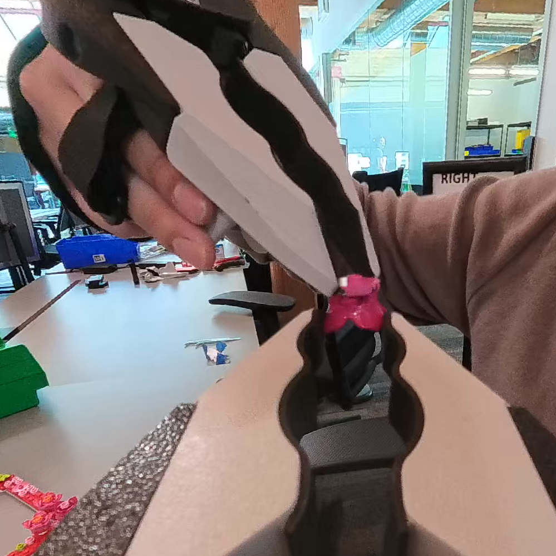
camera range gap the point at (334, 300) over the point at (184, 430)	2.1 inches
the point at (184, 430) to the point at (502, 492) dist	2.4 inches
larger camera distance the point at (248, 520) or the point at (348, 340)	the point at (348, 340)
